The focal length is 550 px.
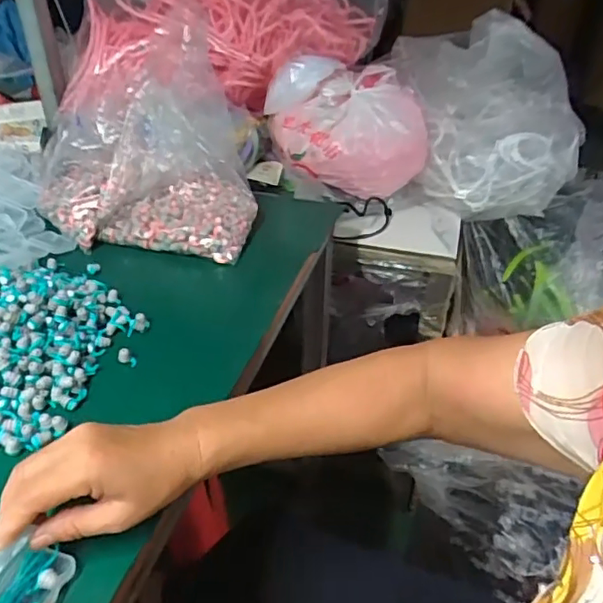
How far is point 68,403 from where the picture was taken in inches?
18.50

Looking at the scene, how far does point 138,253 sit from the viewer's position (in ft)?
2.366

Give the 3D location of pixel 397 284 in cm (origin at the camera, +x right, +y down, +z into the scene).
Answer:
(15.5, -2.7, 88.4)

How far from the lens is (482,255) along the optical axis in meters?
0.949

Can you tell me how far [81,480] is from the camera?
0.329 metres

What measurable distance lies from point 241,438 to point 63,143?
1.714 ft

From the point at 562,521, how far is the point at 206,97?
2.591 ft

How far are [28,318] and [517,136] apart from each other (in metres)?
0.754

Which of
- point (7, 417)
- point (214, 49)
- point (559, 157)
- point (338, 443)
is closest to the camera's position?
point (338, 443)

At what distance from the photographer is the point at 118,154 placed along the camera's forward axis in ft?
2.288

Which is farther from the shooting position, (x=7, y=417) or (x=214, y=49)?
(x=214, y=49)

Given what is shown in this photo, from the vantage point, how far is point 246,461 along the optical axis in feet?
1.281

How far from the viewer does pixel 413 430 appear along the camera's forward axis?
41.3 centimetres

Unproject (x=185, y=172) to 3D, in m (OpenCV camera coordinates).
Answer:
(-0.154, -0.171, 0.729)

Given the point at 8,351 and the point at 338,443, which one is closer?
the point at 338,443

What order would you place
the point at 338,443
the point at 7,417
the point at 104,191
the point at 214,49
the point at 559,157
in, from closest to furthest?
the point at 338,443 < the point at 7,417 < the point at 104,191 < the point at 214,49 < the point at 559,157

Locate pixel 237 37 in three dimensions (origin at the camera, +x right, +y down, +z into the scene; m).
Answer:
(-0.100, -0.412, 0.857)

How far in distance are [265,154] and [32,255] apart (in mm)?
447

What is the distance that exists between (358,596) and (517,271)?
23.22 inches

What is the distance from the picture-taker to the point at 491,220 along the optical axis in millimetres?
926

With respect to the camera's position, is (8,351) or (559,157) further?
(559,157)

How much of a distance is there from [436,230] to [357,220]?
13.3 cm

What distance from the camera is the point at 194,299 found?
88.7cm
